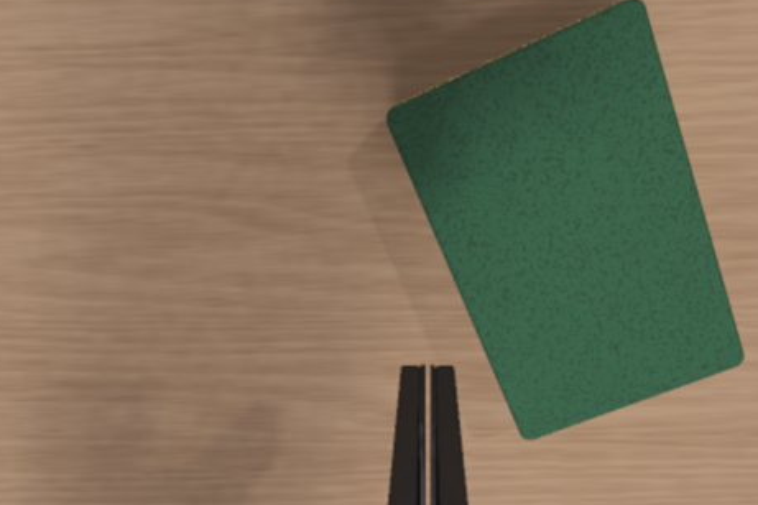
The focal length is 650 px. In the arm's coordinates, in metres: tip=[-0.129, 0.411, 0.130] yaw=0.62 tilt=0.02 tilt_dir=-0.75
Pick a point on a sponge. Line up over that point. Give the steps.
Sponge: at (573, 221)
Spot straight below the gripper: (426, 255)
Gap right in the picture ≈ 0.040 m
Gap up in the picture ≈ 0.017 m
Picture right, in the arm's axes = (cos(yaw), sin(yaw)) = (cos(0.62), sin(0.62)) = (0.814, 0.581)
Picture up, in the arm's axes = (-sin(yaw), cos(yaw)) = (-0.581, 0.814)
Move = gap right × picture right + gap up × picture up = 0.040 × (0.814, 0.581) + 0.017 × (-0.581, 0.814) = (0.023, 0.037) m
Goal = tip + move = (-0.129, 0.411) + (0.023, 0.037) = (-0.106, 0.448) m
Length of the move = √(0.023² + 0.037²) = 0.044 m
Lined up already (within 0.02 m)? 0.044 ≥ 0.02, so no
